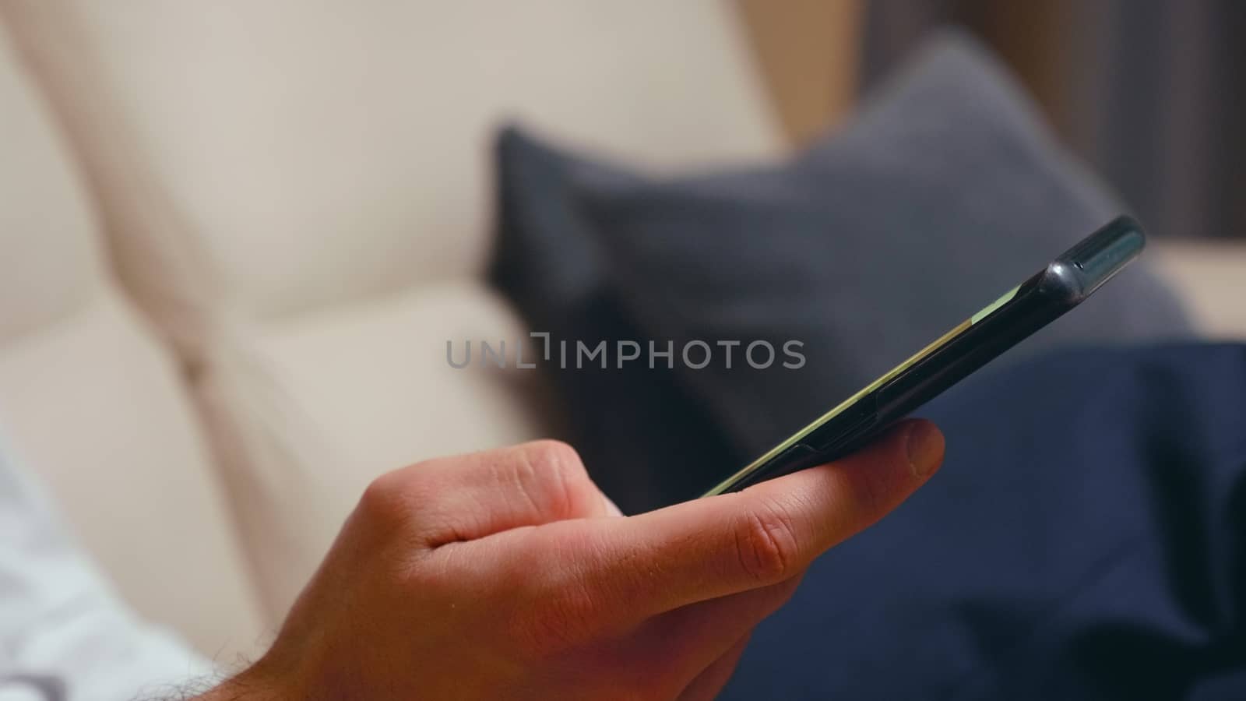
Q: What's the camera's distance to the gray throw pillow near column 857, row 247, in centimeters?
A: 98.5 cm
